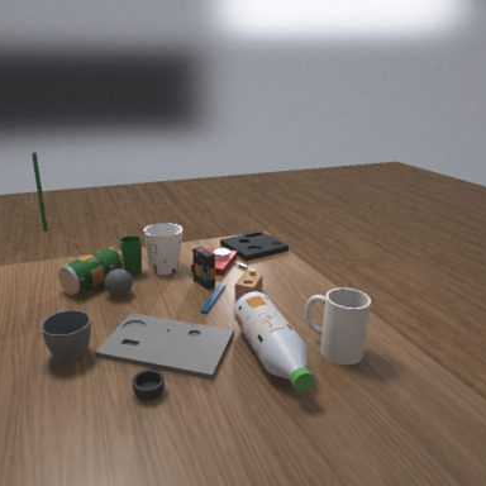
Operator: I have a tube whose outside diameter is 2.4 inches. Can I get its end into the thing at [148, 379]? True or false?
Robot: false
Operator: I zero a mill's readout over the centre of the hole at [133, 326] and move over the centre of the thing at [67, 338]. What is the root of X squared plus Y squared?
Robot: roughly 4.4 inches
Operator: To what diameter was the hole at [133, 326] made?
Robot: roughly 1.6 inches
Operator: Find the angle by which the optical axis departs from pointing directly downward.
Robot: roughly 68 deg
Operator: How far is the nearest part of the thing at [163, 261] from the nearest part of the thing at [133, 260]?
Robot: roughly 0.4 inches
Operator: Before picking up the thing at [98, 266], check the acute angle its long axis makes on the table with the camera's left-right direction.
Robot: roughly 56 deg
